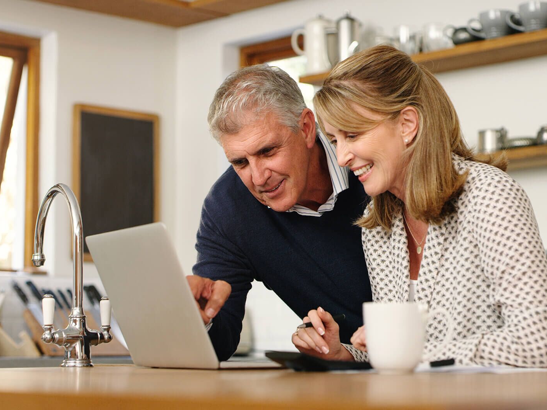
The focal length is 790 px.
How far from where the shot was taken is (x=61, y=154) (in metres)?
4.13

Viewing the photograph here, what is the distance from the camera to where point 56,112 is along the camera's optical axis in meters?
4.12

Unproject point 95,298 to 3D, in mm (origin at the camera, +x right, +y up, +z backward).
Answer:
(-855, -449, -3816)

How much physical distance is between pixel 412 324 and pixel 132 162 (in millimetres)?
3482

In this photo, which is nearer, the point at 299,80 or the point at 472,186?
the point at 472,186

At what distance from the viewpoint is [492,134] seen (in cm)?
328

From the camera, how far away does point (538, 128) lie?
10.9 ft

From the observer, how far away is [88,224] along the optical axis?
419 centimetres

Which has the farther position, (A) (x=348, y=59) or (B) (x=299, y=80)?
(B) (x=299, y=80)

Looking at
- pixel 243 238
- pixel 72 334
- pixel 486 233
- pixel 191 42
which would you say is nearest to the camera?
pixel 486 233

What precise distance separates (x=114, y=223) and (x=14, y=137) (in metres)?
0.69

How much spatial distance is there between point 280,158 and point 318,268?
0.33m

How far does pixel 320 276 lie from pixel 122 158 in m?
2.58

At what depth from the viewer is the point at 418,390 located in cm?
81

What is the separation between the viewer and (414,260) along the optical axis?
171 centimetres

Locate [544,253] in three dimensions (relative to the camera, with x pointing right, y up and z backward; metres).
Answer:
(0.47, -0.08, -1.37)

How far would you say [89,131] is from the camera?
4230mm

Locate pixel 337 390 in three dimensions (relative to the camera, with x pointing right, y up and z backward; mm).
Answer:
(67, -196, -838)

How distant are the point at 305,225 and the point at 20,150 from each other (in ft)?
8.50

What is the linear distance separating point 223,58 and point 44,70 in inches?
38.3

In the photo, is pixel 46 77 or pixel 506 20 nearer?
pixel 506 20

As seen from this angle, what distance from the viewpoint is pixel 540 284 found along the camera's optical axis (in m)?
1.31

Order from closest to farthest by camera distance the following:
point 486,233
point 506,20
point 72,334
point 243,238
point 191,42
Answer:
point 486,233
point 72,334
point 243,238
point 506,20
point 191,42
